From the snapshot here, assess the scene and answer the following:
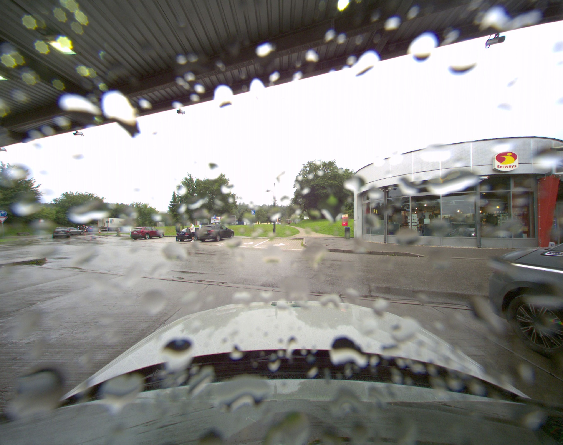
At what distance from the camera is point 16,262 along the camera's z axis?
829 cm

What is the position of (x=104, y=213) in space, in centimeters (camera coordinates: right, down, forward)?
(-6142, -267, 7164)

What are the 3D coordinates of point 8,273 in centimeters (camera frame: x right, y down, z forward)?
(-909, 169, 692)

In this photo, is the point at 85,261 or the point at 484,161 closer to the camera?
the point at 85,261

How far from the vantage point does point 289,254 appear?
10.2 m

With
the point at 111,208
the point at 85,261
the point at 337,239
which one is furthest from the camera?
the point at 111,208

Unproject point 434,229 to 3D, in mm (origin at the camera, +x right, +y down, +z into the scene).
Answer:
(8607, 459, 12194)

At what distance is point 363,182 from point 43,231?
64622mm

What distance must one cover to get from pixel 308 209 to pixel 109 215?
7422cm

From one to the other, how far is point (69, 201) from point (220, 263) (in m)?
69.6

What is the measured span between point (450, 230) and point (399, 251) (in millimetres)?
4762

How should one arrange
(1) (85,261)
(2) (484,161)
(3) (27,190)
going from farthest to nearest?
(3) (27,190) → (2) (484,161) → (1) (85,261)

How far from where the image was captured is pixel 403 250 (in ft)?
32.4

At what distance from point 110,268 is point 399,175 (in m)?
14.9

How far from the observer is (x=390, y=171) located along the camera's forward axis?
1326 cm

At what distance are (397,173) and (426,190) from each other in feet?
12.9

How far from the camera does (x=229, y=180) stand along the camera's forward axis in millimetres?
55585

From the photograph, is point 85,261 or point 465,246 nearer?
point 85,261

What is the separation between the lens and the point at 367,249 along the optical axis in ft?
34.2

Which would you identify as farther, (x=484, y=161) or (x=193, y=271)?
(x=484, y=161)

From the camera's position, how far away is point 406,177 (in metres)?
12.4

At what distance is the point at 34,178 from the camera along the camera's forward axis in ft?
134

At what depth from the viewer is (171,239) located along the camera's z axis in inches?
1076
